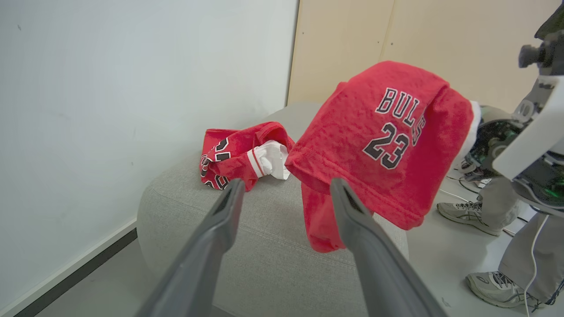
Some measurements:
[request] How far does the camera sit from the beige panel @ (344,44)? Measure in m. Roughly is fine.
[reply] Around 1.32 m.
[request] depth of point (55,79)
Measure in m. Roughly is fine.
[reply] About 0.41 m from the camera.
[request] Point (276,191) vs point (508,61), which is nearer the lens?
[reply] It's point (276,191).
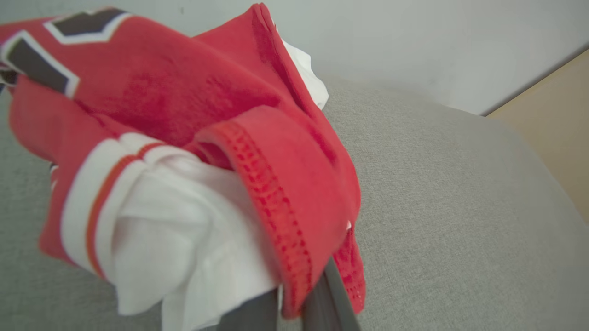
[request] How far does the camera sit from point (419,290)? Measure in m. Roughly is fine.
[reply] Around 0.16 m.
[request] depth of point (387,100)
Measure in m. Roughly is fine.
[reply] About 0.29 m from the camera.
[request] Point (343,60) vs point (345,94), which is nearer the lens?
[reply] It's point (345,94).
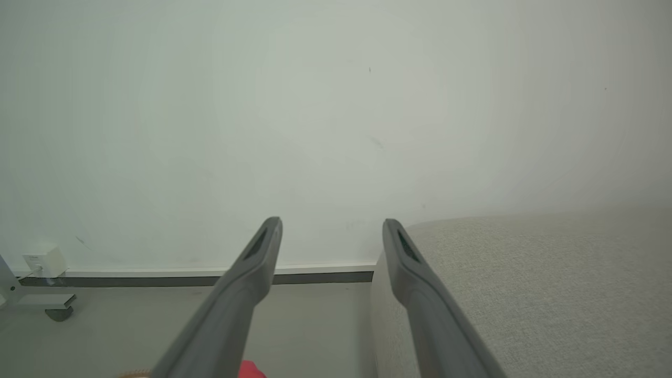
[request] How far does the camera sit from point (243,323)? Measure in m. Roughly is fine.
[reply] Around 0.07 m.
[request] depth of point (571,314)
Measure in m. Roughly is fine.
[reply] About 0.24 m from the camera.
[request] Point (613,286) vs point (273,13), which is nearer the lens?
[reply] It's point (613,286).
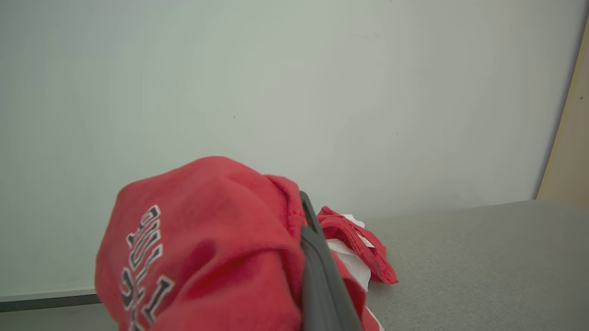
[request] How far does the camera sit from point (461,283)? Measure in m. Roughly is fine.
[reply] Around 0.33 m.
[request] depth of point (497,311)
Measure in m. Roughly is fine.
[reply] About 0.28 m from the camera.
[request] Point (329,42) vs point (537,144), which is nearer the lens?
[reply] It's point (329,42).
